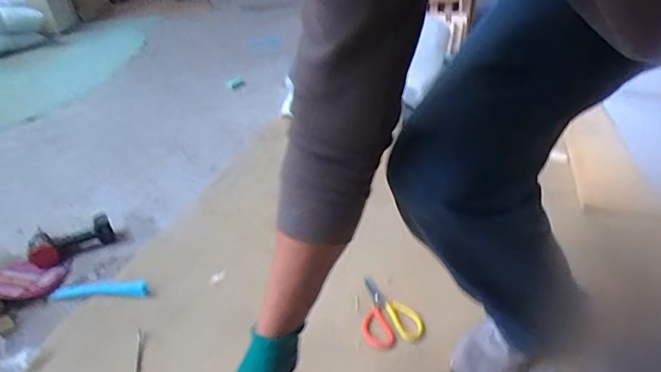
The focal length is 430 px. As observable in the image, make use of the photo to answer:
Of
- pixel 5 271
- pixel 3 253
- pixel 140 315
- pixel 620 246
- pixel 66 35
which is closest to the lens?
pixel 620 246

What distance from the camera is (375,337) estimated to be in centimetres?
80.0

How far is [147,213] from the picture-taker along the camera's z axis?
1.212 metres

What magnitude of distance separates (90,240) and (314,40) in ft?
3.283

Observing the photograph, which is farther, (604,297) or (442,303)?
(442,303)

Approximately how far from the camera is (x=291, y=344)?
0.512m

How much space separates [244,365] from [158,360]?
0.361 meters

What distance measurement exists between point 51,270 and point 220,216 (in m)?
0.415

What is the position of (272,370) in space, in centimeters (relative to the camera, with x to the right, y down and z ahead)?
(-6.7, 21.1, 49.4)

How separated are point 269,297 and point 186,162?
1.085 meters

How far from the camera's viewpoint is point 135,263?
1.048m

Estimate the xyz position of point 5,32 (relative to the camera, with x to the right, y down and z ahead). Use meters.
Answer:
(-1.282, -0.607, 1.698)

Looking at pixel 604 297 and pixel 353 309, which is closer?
pixel 604 297

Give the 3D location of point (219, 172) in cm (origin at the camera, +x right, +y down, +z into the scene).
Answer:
(-37.8, -4.8, 146.5)

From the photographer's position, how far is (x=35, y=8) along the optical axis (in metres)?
2.104

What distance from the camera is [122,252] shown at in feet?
3.533

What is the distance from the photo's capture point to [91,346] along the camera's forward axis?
80.2cm

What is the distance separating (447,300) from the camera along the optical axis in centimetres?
88.3

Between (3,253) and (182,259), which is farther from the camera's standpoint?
(3,253)

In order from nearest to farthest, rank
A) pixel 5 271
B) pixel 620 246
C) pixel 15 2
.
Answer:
pixel 620 246 < pixel 5 271 < pixel 15 2

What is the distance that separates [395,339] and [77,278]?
0.743m

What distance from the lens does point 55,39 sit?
219.6 centimetres

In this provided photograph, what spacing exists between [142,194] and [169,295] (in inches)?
18.50
